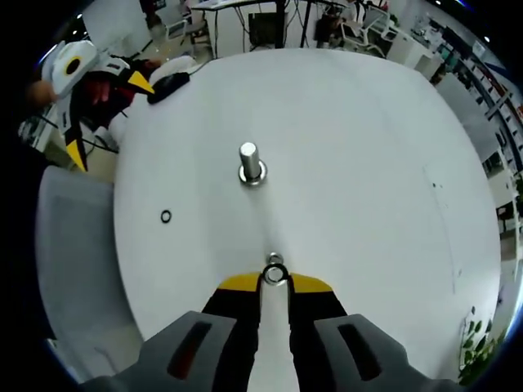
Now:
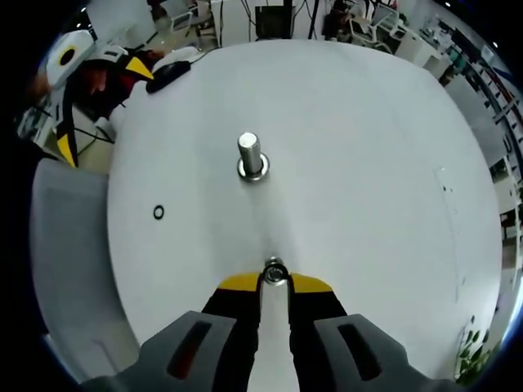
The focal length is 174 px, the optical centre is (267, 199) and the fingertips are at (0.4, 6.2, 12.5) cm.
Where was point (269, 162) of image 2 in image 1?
[266, 168]
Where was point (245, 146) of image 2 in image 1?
[246, 154]
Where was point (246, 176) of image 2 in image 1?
[246, 181]
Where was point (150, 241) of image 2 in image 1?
[156, 244]
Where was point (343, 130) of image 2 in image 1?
[336, 135]
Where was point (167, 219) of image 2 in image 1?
[173, 223]
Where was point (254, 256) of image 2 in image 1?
[255, 257]
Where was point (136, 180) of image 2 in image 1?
[142, 187]
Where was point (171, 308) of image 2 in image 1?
[174, 309]
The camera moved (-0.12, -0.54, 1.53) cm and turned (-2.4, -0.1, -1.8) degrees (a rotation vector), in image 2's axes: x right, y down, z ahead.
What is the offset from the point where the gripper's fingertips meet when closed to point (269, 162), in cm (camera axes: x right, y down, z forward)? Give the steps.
In image 1: (266, 168)
Lens distortion: small
Without the rotation = (266, 168) rotated by (2.4, 0.1, 1.8) degrees = (267, 160)
Disparity in x = 267 - 269 = -2 px, too small to triangulate
Depth by eye ≈ 18.9 cm
Right of the camera = (x - centre x) * depth / focal length = (269 - 267) * 18.9 / 174 = 0.2 cm
Down from the camera = (y - centre y) * depth / focal length = (162 - 199) * 18.9 / 174 = -4.0 cm
From the fingertips = (right, down, depth) - fingertips = (0.2, -4.0, 18.9) - (0.4, 6.2, 12.5) = (-0.2, -10.2, 6.4) cm
Would the fingertips close on that exact spot? no
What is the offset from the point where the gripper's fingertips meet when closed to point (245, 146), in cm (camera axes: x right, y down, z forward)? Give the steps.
In image 1: (246, 154)
Lens distortion: small
Without the rotation = (246, 154) rotated by (2.4, 0.1, 1.8) degrees = (248, 146)
Disparity in x = 248 - 245 = 3 px, too small to triangulate
Depth by eye ≈ 13.8 cm
Right of the camera ≈ -1.8 cm
Down from the camera ≈ -4.4 cm
From the fingertips = (right, down, depth) - fingertips = (-1.8, -4.4, 13.8) - (0.4, 6.2, 12.5) = (-2.2, -10.6, 1.3) cm
Would the fingertips close on that exact spot? no
